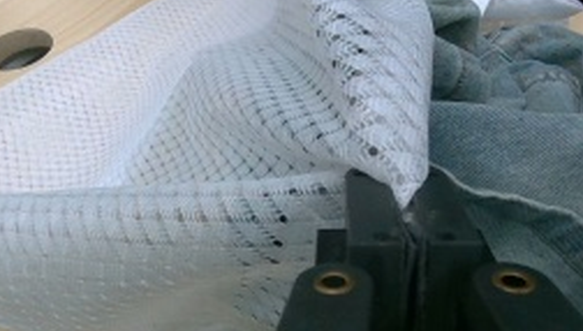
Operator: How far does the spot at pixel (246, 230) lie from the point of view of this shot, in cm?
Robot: 12.3 cm.
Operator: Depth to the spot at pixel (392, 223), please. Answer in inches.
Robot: 3.1 in.
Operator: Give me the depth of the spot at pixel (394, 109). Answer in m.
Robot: 0.102 m.
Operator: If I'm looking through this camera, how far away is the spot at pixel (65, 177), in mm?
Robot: 291 mm.
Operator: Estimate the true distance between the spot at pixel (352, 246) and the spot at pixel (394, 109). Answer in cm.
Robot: 3.8 cm.
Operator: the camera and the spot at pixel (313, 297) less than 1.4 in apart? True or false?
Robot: False.
